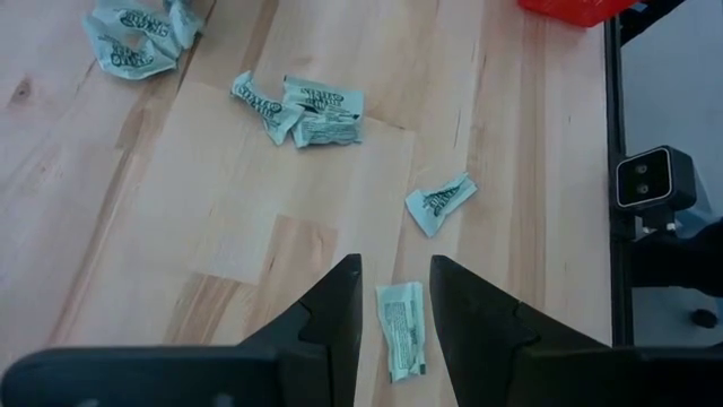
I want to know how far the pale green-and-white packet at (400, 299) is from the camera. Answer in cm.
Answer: Approximately 24.9 centimeters.
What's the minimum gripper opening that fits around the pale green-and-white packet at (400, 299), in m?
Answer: About 0.027 meters across.
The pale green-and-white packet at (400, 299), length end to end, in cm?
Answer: close to 5.9 centimeters
